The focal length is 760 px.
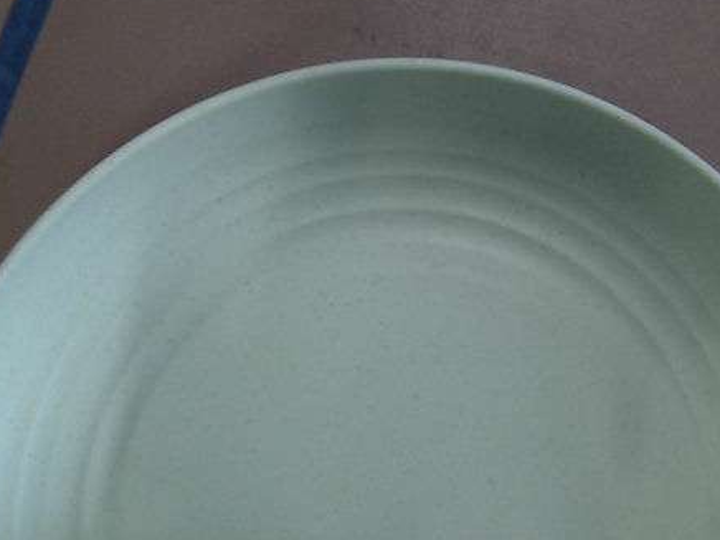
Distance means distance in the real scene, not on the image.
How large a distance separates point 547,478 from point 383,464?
0.042 m

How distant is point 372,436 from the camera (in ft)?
0.646

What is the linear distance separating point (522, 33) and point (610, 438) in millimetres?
114

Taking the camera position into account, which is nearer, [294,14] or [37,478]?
[37,478]

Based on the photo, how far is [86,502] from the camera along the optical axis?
191 millimetres

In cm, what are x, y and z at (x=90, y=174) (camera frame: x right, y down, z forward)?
(-6.2, -2.2, 17.9)

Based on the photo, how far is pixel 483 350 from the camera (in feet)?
0.654

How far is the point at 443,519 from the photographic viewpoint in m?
0.194

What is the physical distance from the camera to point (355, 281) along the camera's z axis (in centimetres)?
20.1

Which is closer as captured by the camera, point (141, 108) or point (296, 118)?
point (296, 118)

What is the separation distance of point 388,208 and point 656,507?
0.103 metres

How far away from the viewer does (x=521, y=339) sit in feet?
0.655

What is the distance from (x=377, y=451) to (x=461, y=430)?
23 mm

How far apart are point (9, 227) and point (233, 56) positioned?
0.077 metres

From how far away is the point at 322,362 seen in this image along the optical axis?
0.199m

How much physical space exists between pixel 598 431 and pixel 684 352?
3.0 cm

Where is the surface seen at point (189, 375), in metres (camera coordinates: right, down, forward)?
(-0.044, 0.027, 0.197)

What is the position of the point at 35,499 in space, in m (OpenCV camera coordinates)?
(-0.079, 0.056, 0.187)

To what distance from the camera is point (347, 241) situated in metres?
0.202

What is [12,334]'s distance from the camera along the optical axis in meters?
0.181

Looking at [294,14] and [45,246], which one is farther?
[294,14]
